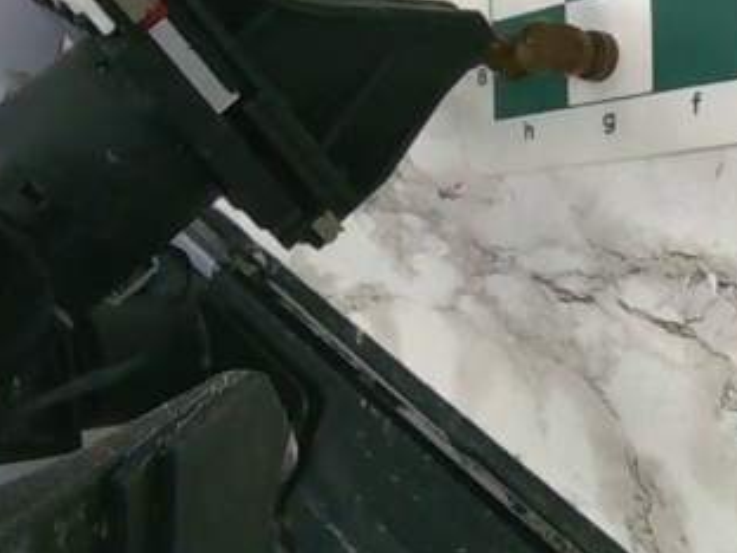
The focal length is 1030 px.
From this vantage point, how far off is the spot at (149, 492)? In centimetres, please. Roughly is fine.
12 centimetres.
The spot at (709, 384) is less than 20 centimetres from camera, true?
No.
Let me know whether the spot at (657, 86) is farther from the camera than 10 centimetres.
Yes.
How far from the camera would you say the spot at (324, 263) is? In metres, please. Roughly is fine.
0.47 metres.
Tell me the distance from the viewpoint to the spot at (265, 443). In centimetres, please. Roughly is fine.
15 centimetres.
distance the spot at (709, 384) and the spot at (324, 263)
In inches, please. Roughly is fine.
8 inches.
